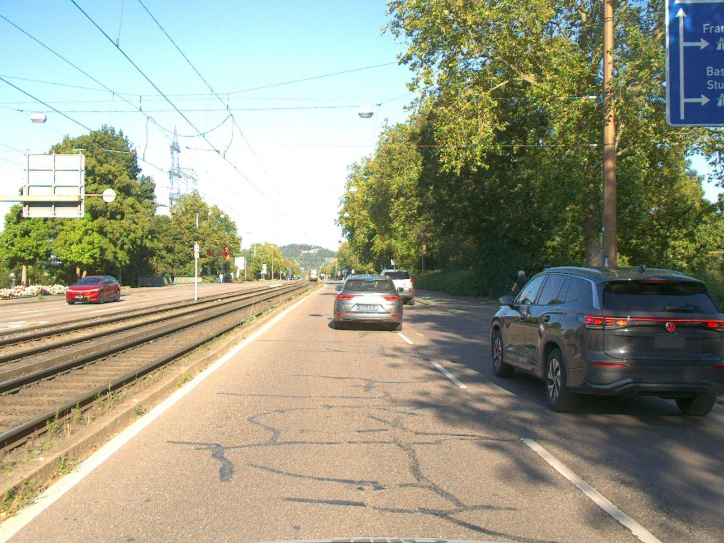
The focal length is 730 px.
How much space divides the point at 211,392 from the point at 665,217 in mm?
28017

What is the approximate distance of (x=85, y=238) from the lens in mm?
64635

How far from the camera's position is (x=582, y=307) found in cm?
817

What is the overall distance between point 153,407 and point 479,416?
3.61 metres

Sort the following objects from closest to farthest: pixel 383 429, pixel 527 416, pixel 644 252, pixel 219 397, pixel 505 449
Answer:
pixel 505 449 < pixel 383 429 < pixel 527 416 < pixel 219 397 < pixel 644 252

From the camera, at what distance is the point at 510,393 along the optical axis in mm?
9738

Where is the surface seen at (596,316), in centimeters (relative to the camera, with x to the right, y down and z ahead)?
(242, 44, 759)

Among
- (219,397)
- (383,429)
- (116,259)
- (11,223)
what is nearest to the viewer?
(383,429)

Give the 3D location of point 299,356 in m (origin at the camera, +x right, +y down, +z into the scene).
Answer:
(-1.17, 1.52, 13.71)

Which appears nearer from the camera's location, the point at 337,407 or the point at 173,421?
the point at 173,421

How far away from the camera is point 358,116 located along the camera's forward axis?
109ft

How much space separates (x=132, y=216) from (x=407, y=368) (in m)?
65.5

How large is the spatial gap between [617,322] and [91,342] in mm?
14523

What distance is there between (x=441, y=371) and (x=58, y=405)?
5678 millimetres

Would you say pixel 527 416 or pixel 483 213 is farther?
pixel 483 213

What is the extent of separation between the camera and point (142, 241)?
72.7m

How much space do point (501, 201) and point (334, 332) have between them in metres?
25.7

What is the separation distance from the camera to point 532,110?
31.8m

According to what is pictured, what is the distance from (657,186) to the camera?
3541 cm

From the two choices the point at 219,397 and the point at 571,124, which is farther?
the point at 571,124

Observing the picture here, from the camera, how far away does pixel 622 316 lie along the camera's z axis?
7.16 metres

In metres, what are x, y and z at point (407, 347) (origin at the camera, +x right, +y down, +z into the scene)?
(0.97, 1.54, 15.62)

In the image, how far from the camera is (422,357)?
13.6 meters
